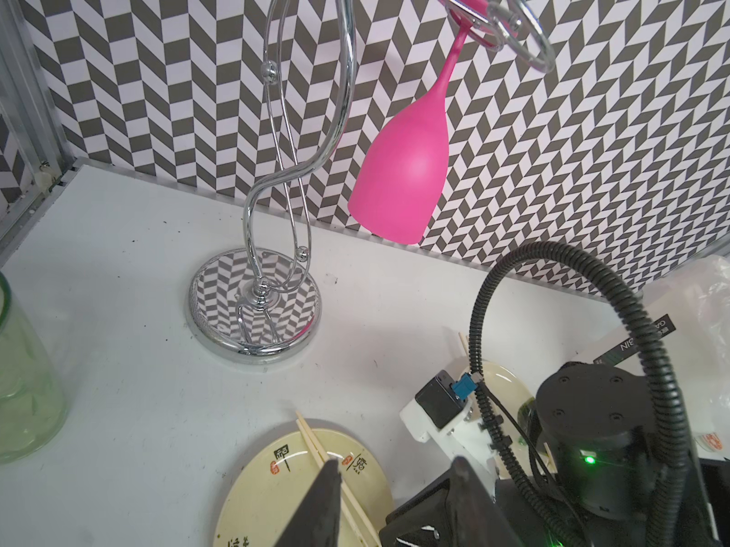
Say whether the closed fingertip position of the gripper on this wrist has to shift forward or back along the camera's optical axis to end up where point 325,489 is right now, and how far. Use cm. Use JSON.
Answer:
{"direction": "back", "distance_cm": 1.7}

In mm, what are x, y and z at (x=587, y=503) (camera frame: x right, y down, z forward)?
(123, 119, 154)

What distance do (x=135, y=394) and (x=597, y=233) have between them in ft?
2.49

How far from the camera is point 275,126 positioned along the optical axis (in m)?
0.42

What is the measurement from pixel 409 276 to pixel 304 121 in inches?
10.76

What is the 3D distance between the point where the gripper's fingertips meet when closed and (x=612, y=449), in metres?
0.12

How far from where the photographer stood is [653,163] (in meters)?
0.48

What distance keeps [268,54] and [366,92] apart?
0.12 metres

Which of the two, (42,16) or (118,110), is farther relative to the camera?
(118,110)

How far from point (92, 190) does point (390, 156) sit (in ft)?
1.28

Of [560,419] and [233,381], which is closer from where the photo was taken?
[560,419]

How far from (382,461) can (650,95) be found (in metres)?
0.56

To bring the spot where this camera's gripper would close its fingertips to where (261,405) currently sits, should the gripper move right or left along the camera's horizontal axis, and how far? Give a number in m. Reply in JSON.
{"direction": "left", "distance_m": 0.113}

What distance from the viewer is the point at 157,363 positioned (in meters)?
0.31

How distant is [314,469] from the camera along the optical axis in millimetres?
296

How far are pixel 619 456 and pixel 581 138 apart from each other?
0.46 metres

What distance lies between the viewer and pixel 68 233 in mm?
368

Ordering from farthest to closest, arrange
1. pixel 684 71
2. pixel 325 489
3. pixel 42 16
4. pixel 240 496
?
pixel 684 71
pixel 42 16
pixel 240 496
pixel 325 489

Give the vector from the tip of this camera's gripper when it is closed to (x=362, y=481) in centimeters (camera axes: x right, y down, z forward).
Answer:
(-0.7, 14.4, 21.1)

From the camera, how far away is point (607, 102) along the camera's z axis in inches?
16.29

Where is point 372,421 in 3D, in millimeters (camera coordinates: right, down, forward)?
(10, 164, 350)

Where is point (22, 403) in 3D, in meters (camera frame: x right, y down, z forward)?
(-0.211, 0.075, 0.197)

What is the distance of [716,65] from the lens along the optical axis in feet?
1.25

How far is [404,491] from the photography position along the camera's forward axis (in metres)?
0.31

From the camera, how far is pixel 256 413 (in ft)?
1.03

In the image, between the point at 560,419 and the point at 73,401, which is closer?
the point at 560,419

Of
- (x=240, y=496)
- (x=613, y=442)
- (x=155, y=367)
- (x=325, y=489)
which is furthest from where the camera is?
(x=155, y=367)
